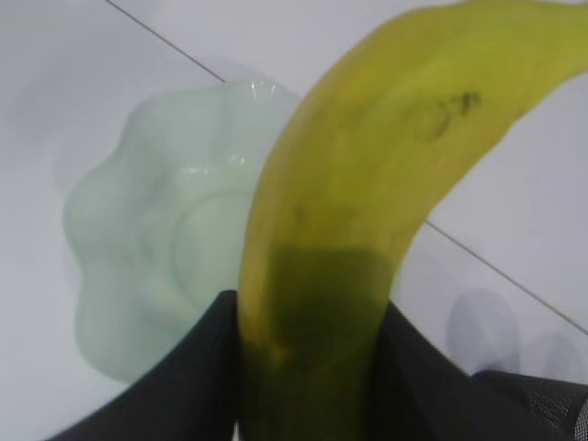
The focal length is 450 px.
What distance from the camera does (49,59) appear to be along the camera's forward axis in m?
0.298

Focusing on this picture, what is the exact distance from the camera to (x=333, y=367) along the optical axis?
8.6 centimetres

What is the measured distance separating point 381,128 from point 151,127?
0.229 metres

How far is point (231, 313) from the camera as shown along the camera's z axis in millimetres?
104

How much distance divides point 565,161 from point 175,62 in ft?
1.390

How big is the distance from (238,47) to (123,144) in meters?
0.122

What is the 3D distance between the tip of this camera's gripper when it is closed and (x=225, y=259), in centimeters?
20.2

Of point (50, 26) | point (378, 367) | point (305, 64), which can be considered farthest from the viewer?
point (305, 64)

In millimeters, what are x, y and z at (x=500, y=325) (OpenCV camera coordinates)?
(187, 110, 415)

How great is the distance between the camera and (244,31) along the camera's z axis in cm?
36.5

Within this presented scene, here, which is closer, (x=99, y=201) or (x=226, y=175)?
(x=99, y=201)

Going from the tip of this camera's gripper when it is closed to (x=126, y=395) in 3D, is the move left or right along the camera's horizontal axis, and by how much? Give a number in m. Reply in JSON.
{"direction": "left", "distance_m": 0.030}

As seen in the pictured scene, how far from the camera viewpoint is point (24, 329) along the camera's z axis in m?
0.261

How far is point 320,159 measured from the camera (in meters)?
0.078

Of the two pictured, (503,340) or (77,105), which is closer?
(77,105)

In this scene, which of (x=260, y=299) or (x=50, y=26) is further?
(x=50, y=26)

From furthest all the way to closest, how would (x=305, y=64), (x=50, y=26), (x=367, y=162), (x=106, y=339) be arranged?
1. (x=305, y=64)
2. (x=50, y=26)
3. (x=106, y=339)
4. (x=367, y=162)

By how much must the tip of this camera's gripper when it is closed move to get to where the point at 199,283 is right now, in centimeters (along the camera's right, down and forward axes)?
(-6.7, 2.1, 18.5)

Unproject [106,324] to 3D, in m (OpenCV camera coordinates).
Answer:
(-0.116, 0.073, 0.279)

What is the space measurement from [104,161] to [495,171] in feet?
1.180

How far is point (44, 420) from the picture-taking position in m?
0.257

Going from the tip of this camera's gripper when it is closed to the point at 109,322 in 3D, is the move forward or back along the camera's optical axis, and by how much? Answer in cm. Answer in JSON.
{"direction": "forward", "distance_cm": 16.0}

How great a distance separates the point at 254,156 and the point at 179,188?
0.199ft

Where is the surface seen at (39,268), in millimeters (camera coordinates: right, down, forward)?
(-152, 38, 271)

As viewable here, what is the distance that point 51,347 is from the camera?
0.870ft

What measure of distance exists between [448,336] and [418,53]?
0.356m

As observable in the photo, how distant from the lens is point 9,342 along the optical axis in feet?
0.844
